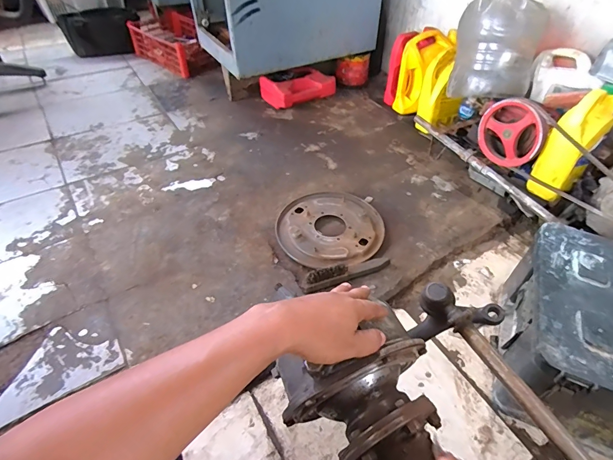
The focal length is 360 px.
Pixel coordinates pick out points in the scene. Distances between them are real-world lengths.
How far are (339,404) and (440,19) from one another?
137.2 cm

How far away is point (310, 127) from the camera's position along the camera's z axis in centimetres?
138.5

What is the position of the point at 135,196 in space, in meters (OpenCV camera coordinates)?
(-0.493, -0.097, 1.086)

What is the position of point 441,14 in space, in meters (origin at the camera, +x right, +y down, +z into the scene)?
(0.489, -0.772, 1.265)

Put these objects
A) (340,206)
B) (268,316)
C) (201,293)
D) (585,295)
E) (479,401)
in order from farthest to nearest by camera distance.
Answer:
1. (340,206)
2. (201,293)
3. (479,401)
4. (585,295)
5. (268,316)

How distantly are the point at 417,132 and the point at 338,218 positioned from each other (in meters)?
0.565

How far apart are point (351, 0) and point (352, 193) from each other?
0.687m

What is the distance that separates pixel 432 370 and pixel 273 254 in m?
0.473

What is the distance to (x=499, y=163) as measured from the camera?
3.328 feet

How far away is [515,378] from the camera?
1.362ft

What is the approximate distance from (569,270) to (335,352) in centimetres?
60.4

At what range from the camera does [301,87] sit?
137.1 cm

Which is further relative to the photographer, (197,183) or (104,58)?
(104,58)

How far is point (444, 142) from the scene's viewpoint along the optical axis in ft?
3.718

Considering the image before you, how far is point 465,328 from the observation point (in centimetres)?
46.6

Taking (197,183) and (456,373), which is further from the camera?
(197,183)

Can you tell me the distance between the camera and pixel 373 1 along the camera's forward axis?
1268mm

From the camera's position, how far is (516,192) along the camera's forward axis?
0.976 m

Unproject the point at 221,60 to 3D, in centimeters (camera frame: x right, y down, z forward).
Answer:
(-29.7, -59.9, 130.5)

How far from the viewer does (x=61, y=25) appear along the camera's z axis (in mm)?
1375

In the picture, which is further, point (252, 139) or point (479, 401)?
point (252, 139)

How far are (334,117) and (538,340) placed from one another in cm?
110.2

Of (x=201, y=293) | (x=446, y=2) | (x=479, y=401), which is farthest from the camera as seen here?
(x=446, y=2)
